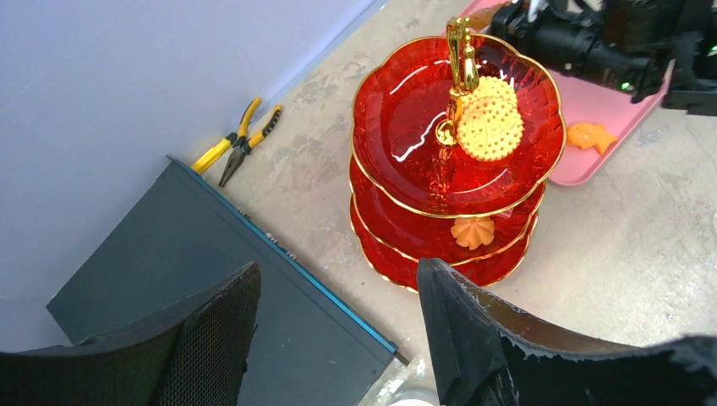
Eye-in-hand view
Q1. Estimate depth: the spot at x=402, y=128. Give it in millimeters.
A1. 286 millimeters

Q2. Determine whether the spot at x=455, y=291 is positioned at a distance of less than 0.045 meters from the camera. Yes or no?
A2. No

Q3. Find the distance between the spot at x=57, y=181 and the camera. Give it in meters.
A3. 0.483 meters

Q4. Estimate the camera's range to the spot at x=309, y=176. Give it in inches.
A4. 22.0 inches

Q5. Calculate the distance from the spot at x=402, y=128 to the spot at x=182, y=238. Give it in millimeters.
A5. 393 millimeters

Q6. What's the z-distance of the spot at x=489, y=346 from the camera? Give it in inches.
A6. 2.9 inches

